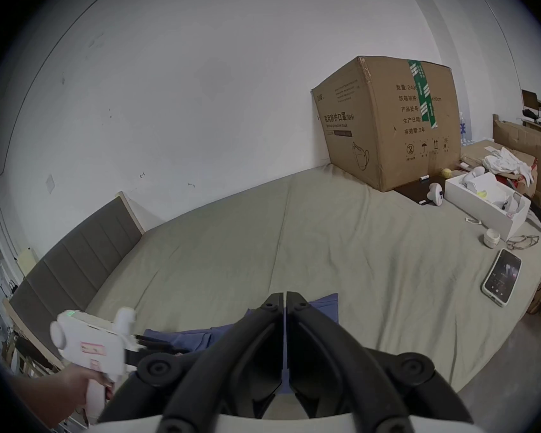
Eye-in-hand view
1. How far apart, point to point, are pixel (244, 325) and pixel (279, 194)?
[a] 83.0 cm
[b] 164.2 cm
[c] 21.2 cm
[d] 42.0 cm
[a] 83.0 cm
2. What depth does the camera see pixel (244, 325) at?
[a] 44.5 cm
[b] 13.2 cm
[c] 7.2 cm
[d] 24.3 cm
[c] 7.2 cm
3. Looking at this photo, is pixel (215, 262) or pixel (279, 194) farther from where the picture was taken?
[a] pixel (215, 262)
[b] pixel (279, 194)
[b] pixel (279, 194)
